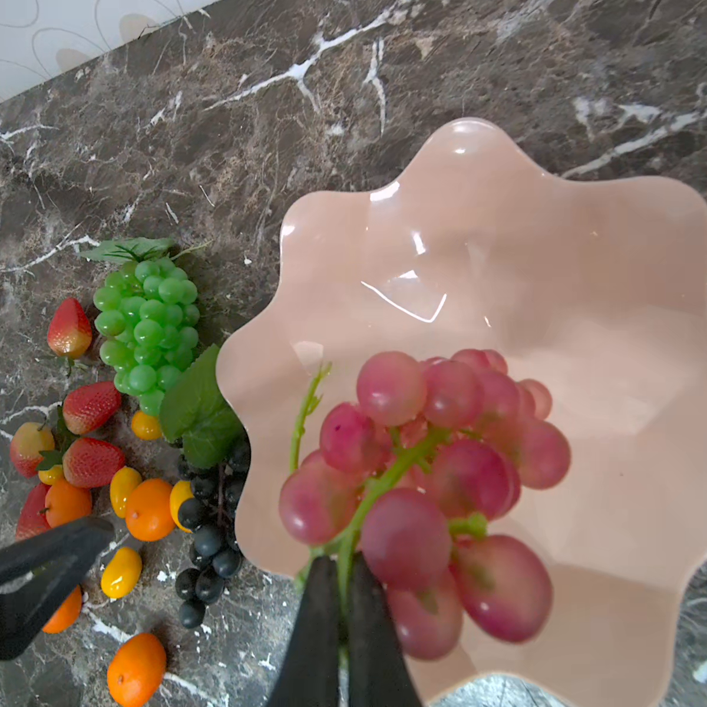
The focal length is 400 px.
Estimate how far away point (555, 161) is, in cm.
23.5
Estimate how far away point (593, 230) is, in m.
0.180
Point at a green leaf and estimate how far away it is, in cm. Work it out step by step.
Location: (201, 404)
Opposite edges: (159, 421), (226, 401)
Size in the image = √((226 − 159)² + (421 − 401)²) = 70 px
Physical size ≈ 3.9 cm
Depth = focal length × physical size ÷ size in the image = 400 × 3.9 ÷ 70 = 22.3 cm
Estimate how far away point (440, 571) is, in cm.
8.1
